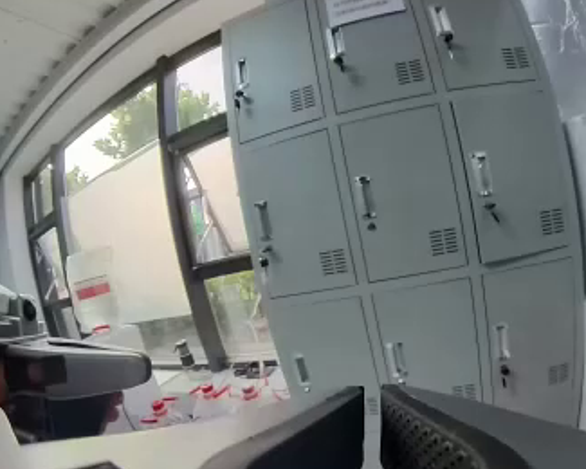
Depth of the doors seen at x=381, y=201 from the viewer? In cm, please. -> About 65.3 cm.
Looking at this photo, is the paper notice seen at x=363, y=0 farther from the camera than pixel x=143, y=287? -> No.
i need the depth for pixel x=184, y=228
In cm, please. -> About 184.1 cm from the camera.
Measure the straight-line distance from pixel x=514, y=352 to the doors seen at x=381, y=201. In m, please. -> It comes to 0.556 m.
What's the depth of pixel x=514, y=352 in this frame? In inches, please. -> Pixel x=514, y=352 sits about 20.6 in away.
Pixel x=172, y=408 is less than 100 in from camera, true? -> Yes.
